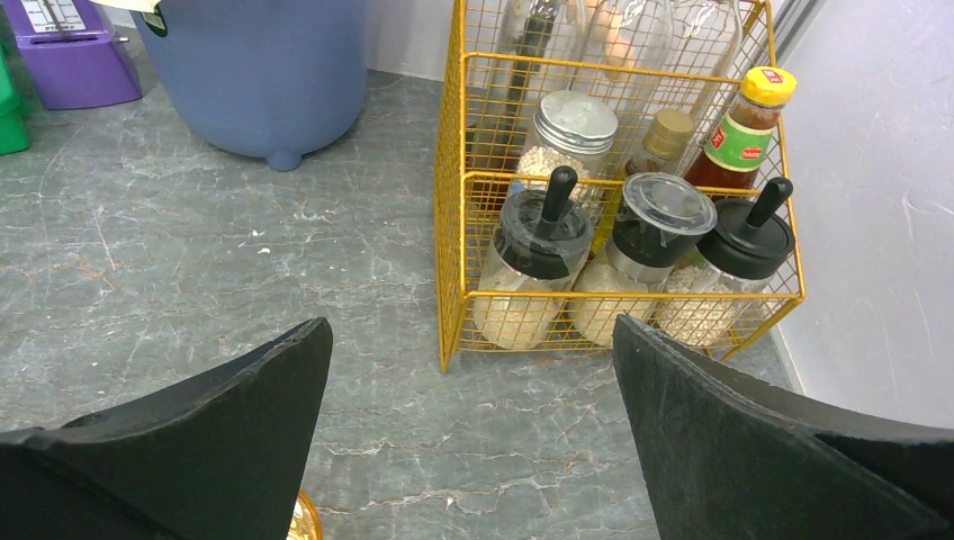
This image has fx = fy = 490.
1. Moving the black knobbed lid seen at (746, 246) away from the photo's centre by pulling: which side is the puller on, right or left?
Right.
2. After a horizontal flip of this photo, the gripper would be on which side of the black knobbed lid: right or left?
Right.
3. Suppose a fan blew on the sauce bottle seen at (730, 160) from the side that faces away from the centre of the picture. Which way would it get pushed, right or left?
Left.
4. If you read the image row by row starting at the bottom edge, which of the sauce bottle seen at (730, 160) or the black knobbed lid comes up first?
The black knobbed lid.
